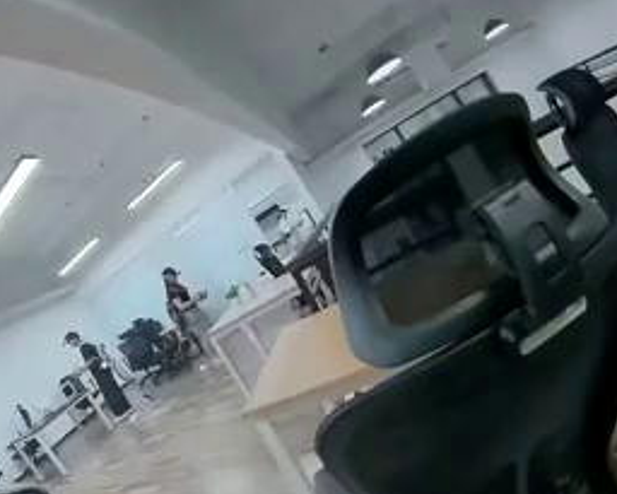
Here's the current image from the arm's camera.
Input: I'd like the distance from the camera to point <107, 242>. [feet] A rough figure will do.
Output: 19 feet
Input: Check whether the distance from the camera to point <451, 169> exceeds 2 feet.
Output: no
Input: Which of the two, point <177, 215> or point <425, 389>, is further from the camera?
Output: point <177, 215>
